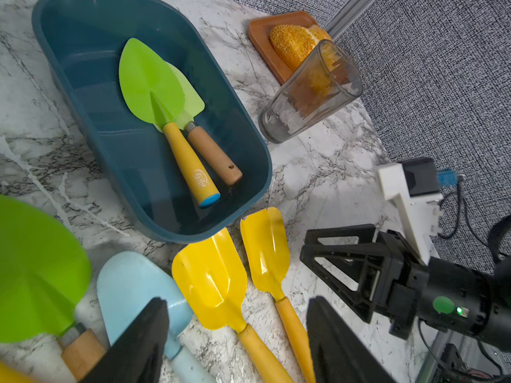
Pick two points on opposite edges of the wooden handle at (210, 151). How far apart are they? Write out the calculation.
Real span ≈ 8.6 cm
Edges: (188, 126), (237, 181)
Span in pixels = √((237 - 188)² + (181 - 126)²) = 74 px
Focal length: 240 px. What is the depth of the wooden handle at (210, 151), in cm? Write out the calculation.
Distance from the camera = focal length × real span / span in pixels = 240 × 8.6 / 74 = 27.9 cm
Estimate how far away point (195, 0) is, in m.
0.410
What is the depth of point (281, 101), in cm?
33.8
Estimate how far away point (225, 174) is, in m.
0.279
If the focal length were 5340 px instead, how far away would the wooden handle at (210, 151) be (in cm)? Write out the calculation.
Distance from the camera = focal length × real span / span in pixels = 5340 × 8.6 / 74 = 620.6 cm
